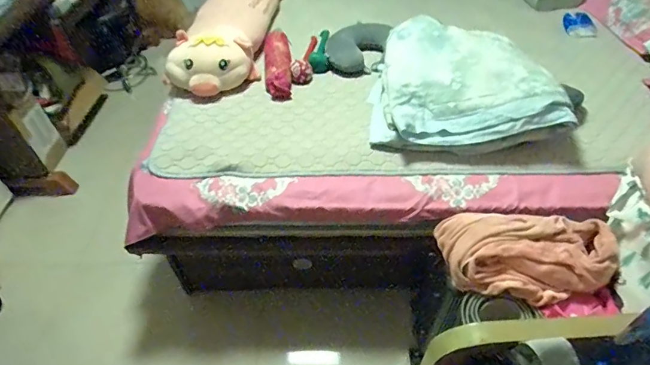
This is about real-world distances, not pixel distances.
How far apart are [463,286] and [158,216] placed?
87.4 cm

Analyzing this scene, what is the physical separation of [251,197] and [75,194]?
1.280 m

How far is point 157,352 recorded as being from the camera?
5.039ft

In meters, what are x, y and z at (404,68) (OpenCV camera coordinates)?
(0.246, -0.352, 1.248)

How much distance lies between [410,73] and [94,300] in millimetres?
1486

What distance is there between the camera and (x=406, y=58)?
1254mm

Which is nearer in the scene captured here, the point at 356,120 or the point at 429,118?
the point at 429,118

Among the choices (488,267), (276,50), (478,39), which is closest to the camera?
(488,267)

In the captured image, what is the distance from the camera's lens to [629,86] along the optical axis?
131.0cm

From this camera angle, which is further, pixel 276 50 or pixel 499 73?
pixel 276 50

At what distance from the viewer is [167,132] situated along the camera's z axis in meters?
1.337

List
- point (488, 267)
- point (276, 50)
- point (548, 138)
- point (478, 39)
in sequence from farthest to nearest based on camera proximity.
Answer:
point (276, 50) → point (478, 39) → point (548, 138) → point (488, 267)

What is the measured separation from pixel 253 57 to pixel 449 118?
732 mm

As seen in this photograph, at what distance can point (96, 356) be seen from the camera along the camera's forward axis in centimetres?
154.1

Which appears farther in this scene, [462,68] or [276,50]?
[276,50]

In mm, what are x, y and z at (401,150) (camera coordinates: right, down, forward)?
(229, -95, 1205)

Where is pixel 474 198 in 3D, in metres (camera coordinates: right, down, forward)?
(0.423, 0.045, 1.147)

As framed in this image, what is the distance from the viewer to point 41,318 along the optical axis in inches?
62.12

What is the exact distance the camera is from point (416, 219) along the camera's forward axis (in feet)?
3.827

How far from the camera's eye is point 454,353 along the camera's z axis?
0.651 m

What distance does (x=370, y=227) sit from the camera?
122.1cm

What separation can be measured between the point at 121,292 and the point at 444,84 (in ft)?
4.793

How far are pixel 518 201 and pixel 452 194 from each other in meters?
0.177
